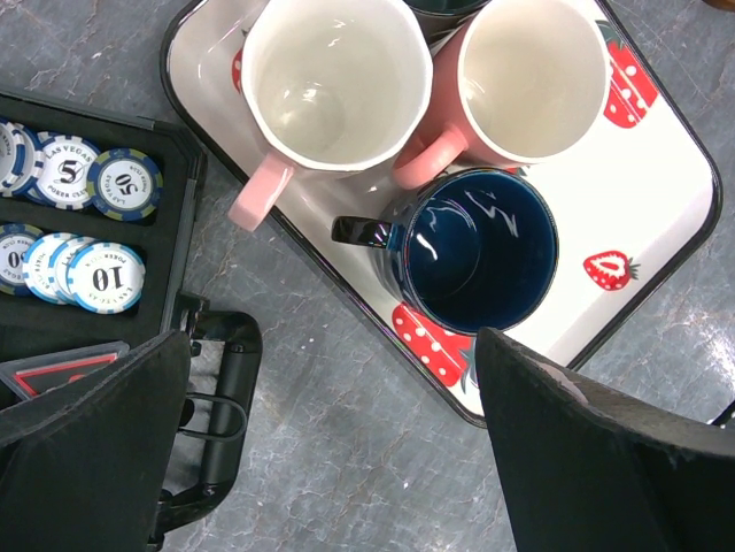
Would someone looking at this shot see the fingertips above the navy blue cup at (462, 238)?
no

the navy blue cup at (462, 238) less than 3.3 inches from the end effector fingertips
no

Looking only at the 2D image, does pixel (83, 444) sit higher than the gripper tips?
no

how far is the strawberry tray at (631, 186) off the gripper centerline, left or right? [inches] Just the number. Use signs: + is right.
8.8

